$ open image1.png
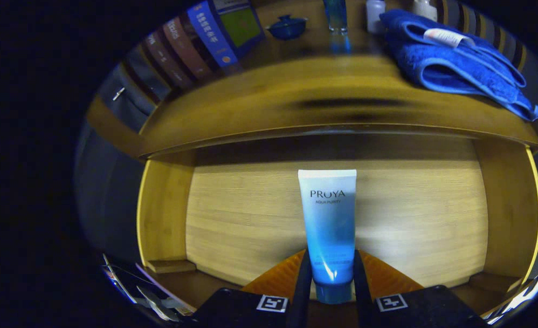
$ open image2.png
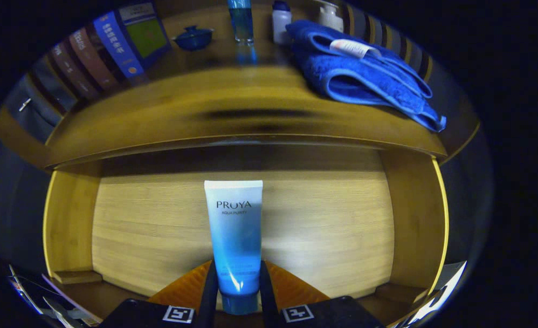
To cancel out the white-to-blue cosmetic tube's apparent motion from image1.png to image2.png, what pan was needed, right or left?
Left
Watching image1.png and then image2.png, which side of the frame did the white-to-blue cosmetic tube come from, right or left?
Right
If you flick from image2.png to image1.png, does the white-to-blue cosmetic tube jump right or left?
Right
